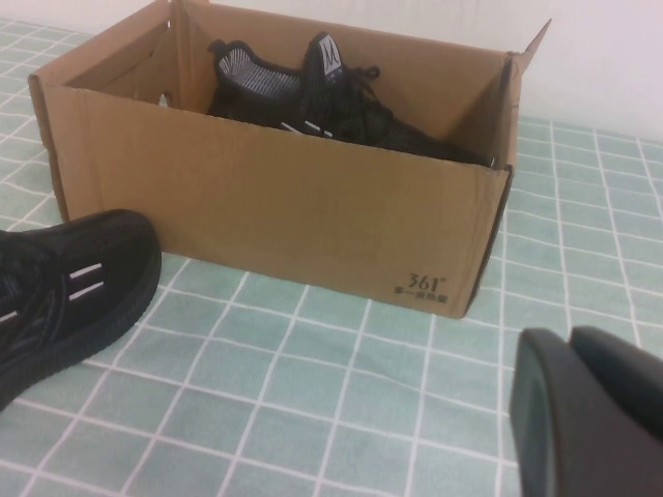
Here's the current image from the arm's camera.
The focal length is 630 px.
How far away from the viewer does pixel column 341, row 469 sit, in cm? ~33.1cm
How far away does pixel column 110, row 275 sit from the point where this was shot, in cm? ~39.7cm
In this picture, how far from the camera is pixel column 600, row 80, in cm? ~66.7cm
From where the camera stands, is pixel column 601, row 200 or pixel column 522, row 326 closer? pixel column 522, row 326
